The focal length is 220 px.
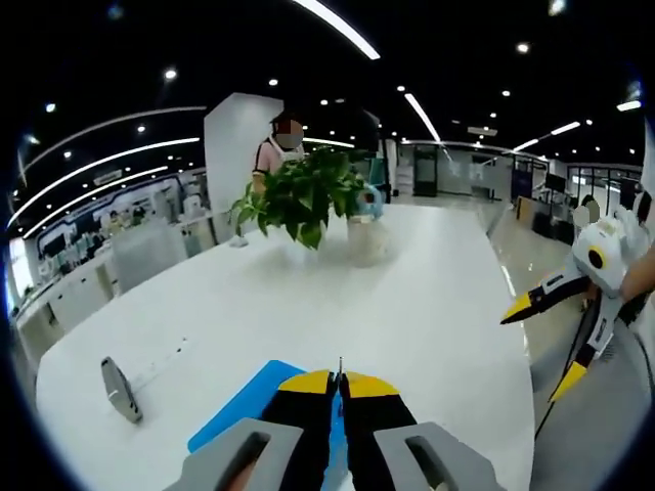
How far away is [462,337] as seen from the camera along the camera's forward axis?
322 mm

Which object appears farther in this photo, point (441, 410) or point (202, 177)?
point (202, 177)

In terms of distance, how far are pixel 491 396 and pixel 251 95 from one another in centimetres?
393.3

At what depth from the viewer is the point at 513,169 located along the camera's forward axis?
413.0cm

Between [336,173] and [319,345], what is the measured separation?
1.417ft

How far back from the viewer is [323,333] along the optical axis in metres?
0.372

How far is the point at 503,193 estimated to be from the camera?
14.908ft

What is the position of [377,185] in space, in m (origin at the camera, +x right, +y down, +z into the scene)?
(0.336, -0.713, 1.786)

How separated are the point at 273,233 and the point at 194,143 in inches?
183.12

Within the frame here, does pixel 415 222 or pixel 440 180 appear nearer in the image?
pixel 415 222

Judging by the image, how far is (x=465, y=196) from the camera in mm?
5084

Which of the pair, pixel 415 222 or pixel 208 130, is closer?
pixel 415 222

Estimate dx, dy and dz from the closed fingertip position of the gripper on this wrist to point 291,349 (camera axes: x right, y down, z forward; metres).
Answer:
(-0.083, 0.080, 0.223)

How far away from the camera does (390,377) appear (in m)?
0.273

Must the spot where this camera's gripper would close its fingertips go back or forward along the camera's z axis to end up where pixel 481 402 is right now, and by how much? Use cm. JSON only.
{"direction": "forward", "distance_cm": 8.5}

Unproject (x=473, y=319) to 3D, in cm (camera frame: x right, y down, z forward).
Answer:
(26.3, 10.3, 35.6)

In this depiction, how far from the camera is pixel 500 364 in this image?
24.6 centimetres

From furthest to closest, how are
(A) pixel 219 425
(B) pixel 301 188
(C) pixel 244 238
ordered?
(C) pixel 244 238 → (B) pixel 301 188 → (A) pixel 219 425

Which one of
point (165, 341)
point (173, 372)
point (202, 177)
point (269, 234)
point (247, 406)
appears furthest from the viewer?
point (202, 177)

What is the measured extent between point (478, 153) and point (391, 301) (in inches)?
250.65

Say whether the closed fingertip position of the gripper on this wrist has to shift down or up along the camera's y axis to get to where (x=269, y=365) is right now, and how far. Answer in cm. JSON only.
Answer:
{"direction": "down", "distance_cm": 6.6}

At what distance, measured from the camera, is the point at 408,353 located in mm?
311

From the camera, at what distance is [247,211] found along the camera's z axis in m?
0.538

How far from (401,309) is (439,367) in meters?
0.160

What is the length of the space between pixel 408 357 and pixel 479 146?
650.1 centimetres

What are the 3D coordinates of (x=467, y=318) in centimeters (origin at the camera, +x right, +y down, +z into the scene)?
(25.2, 10.2, 36.4)

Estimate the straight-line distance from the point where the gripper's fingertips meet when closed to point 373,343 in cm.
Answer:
24.2
